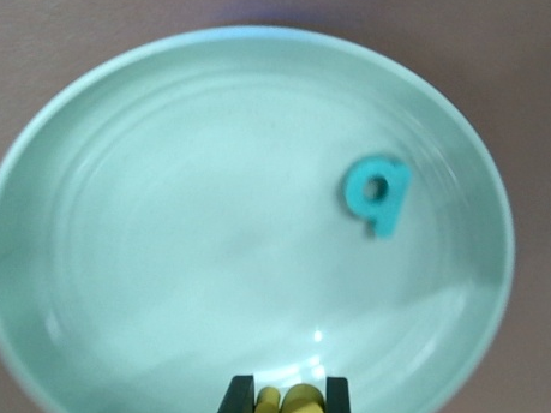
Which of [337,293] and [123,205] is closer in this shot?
[123,205]

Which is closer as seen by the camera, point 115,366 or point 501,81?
point 501,81

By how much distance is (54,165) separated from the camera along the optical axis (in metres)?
0.17

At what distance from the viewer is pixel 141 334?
205 mm

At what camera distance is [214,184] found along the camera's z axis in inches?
7.12

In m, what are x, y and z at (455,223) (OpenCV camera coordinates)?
(0.073, 0.007, 0.182)

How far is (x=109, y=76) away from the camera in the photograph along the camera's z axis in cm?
14.6

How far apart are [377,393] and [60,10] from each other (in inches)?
7.93

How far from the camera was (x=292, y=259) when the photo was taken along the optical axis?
0.20 meters

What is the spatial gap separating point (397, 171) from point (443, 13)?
0.06 m

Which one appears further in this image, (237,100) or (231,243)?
(231,243)

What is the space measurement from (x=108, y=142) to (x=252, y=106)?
2.04 inches

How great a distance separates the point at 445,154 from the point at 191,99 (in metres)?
0.09

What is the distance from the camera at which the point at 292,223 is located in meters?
0.19

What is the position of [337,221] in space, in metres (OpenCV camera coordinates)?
(0.026, 0.006, 0.189)

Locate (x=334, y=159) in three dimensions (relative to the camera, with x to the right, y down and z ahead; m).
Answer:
(0.023, -0.018, 0.178)

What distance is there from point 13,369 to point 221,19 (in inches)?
5.91

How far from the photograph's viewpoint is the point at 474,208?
17.4 cm

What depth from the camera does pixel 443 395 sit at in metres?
0.20

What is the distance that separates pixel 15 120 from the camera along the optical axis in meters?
0.17
